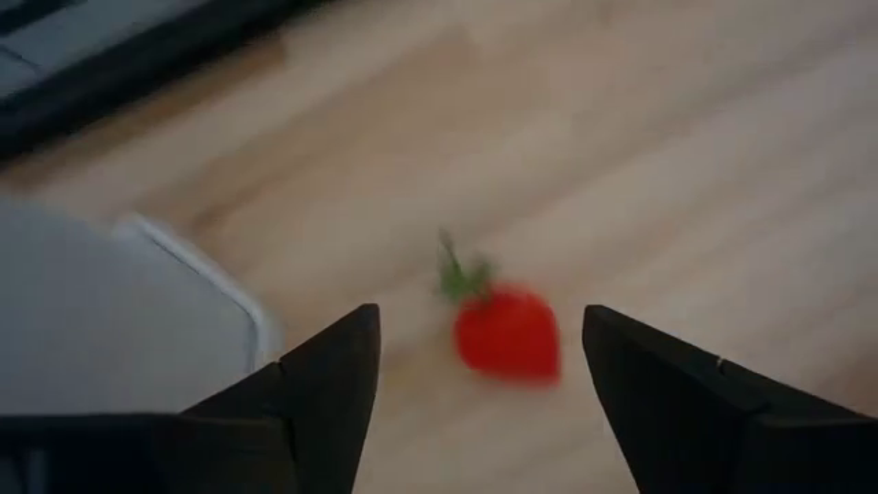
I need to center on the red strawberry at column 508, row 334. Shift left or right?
Confirmed: right.

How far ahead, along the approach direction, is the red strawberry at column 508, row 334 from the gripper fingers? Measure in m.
0.042 m more.

